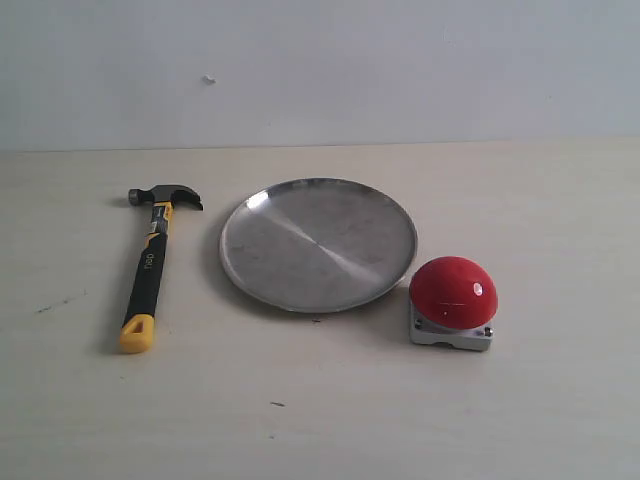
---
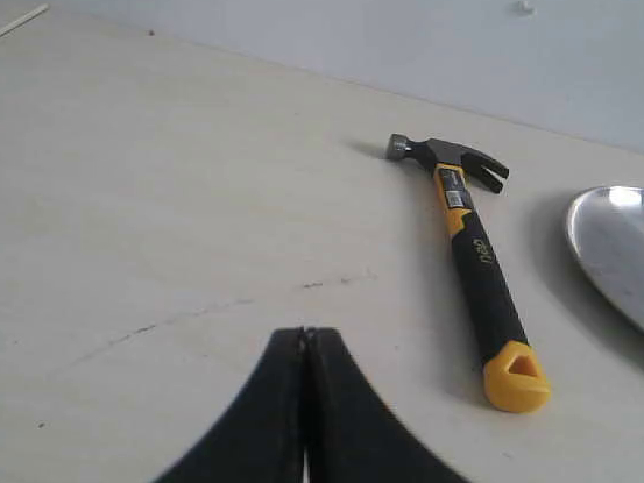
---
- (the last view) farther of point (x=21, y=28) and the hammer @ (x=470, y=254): point (x=21, y=28)
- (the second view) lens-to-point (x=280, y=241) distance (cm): 41.1
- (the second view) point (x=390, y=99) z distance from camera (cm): 65.6
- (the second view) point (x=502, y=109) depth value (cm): 67.5
